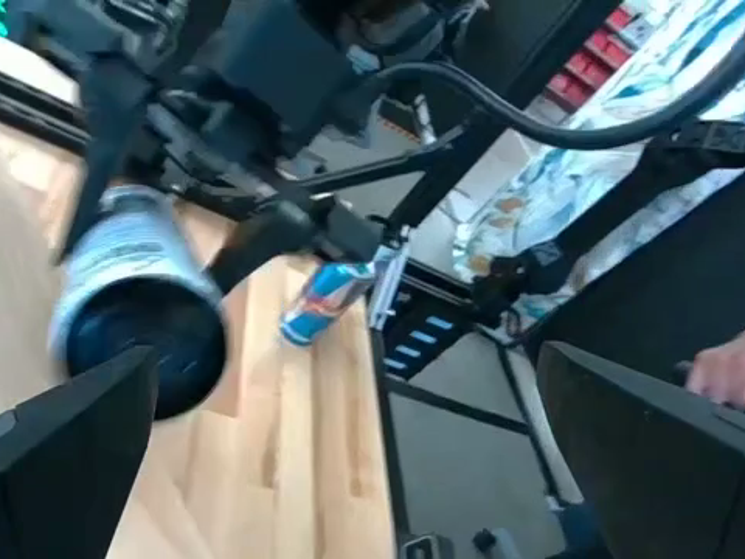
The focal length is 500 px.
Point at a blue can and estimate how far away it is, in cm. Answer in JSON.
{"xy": [339, 281], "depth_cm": 55.5}
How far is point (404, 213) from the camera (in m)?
0.713
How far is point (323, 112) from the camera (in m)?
0.194
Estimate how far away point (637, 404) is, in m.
0.077
